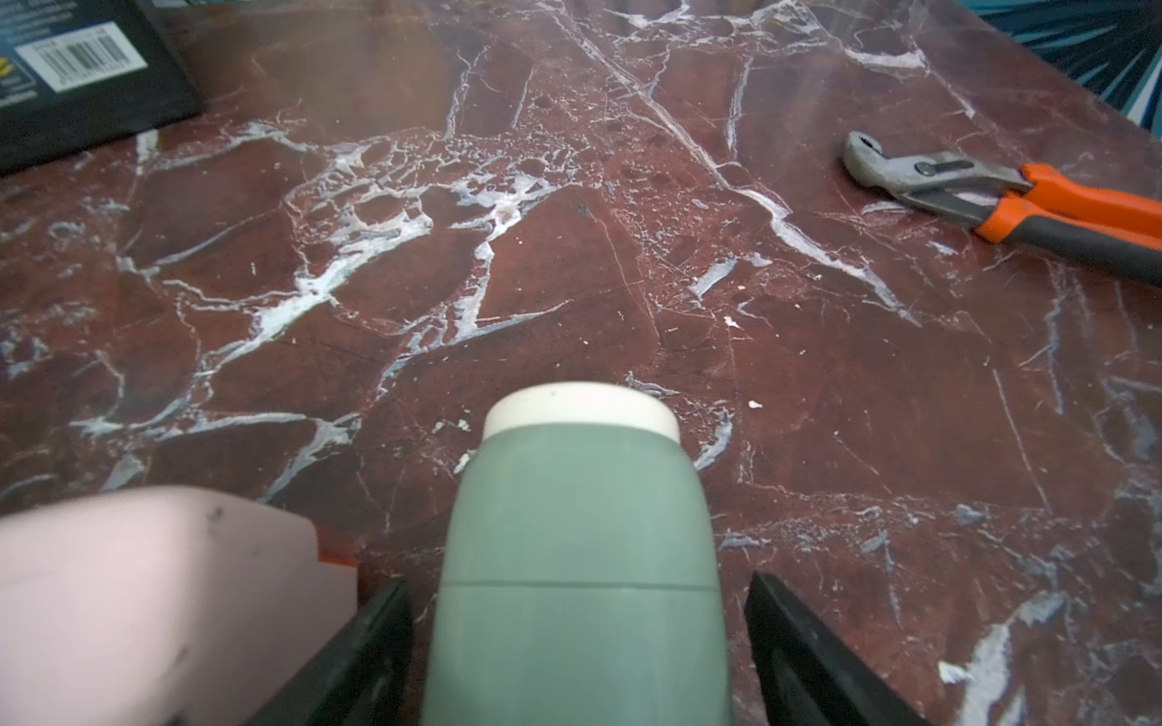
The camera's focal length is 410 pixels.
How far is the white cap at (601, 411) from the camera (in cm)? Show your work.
True size ≈ 4.2 cm
Edge pixels: (489, 410), (671, 413)
Size in pixels = √((671 - 489)² + (413 - 410)²) = 182 px
Depth = focal length × true size / size in pixels = 410 × 4.2 / 182 = 9.5 cm
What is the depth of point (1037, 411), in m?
0.181
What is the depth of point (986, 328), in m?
0.201
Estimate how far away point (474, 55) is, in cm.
29.7
